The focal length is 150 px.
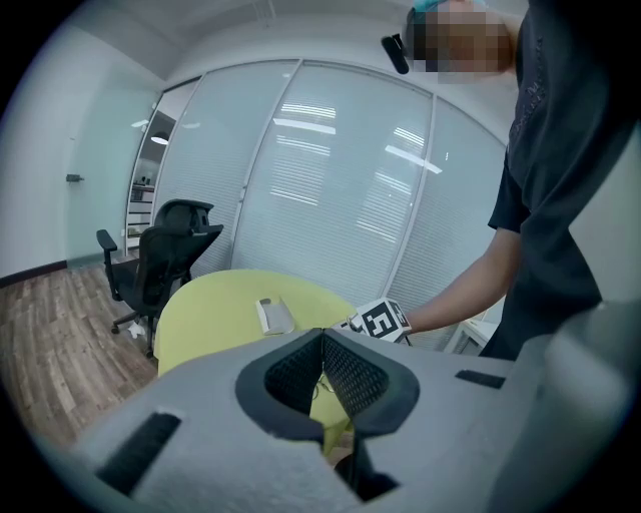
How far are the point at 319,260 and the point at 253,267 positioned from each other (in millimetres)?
469

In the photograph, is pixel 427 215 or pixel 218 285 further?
pixel 427 215

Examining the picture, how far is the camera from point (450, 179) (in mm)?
788

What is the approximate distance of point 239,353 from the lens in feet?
0.21

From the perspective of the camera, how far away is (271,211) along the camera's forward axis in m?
0.93

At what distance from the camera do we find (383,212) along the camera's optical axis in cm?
87.7

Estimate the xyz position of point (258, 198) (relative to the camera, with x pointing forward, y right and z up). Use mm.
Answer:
(924, -411, 374)

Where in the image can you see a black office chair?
(160, 254)

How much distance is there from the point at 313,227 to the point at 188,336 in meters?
0.80

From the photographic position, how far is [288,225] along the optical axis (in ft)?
3.08

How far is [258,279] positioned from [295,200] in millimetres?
519

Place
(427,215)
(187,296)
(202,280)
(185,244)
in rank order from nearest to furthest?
(187,296) < (202,280) < (185,244) < (427,215)

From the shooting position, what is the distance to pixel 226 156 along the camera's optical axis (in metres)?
0.87

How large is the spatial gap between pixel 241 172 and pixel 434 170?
4.252 feet

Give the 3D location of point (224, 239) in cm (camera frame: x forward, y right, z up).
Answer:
(97.4, -69.0, 11.0)

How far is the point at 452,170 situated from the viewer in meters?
0.78

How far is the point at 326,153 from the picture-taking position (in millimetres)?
845

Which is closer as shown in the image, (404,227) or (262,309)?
(262,309)
